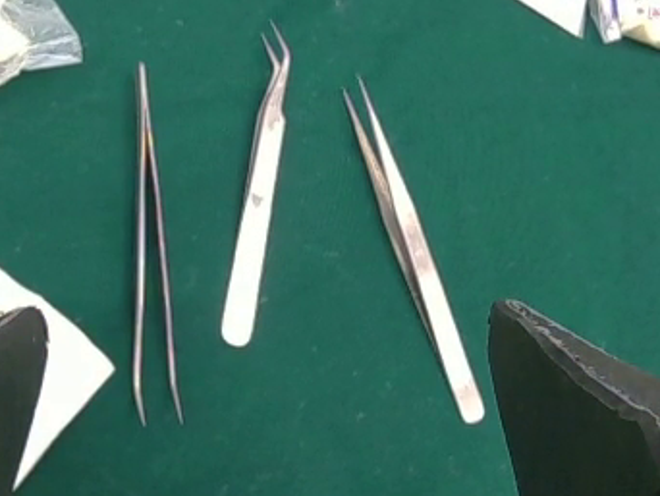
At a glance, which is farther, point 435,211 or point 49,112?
point 435,211

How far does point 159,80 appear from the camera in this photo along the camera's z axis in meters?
0.261

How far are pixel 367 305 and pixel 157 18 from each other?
12.9cm

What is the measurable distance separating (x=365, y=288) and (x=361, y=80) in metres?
0.087

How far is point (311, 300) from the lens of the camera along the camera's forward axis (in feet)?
0.854

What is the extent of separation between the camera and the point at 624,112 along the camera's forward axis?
36.2cm

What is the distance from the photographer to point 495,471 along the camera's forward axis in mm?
270

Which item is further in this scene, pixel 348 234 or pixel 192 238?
pixel 348 234

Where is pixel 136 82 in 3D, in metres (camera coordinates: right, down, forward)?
(-0.068, -0.058, 0.258)

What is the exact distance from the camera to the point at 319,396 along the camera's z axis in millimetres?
251

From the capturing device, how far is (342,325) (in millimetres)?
262

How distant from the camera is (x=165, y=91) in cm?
26.1

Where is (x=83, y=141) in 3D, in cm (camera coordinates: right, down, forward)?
(-8.1, -3.5, 24.3)

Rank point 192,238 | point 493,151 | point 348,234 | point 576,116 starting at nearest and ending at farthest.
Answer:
point 192,238, point 348,234, point 493,151, point 576,116

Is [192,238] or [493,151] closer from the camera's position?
[192,238]

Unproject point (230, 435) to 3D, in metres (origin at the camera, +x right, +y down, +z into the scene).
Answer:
(-0.031, 0.057, 0.234)

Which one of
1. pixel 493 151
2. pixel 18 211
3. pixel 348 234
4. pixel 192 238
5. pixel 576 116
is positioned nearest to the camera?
pixel 18 211

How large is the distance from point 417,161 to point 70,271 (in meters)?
0.141

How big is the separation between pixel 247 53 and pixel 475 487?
6.93 inches

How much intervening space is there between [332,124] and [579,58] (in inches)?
5.82

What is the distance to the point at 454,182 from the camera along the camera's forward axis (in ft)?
0.995

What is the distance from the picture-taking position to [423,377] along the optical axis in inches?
10.62

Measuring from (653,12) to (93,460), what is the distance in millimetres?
328
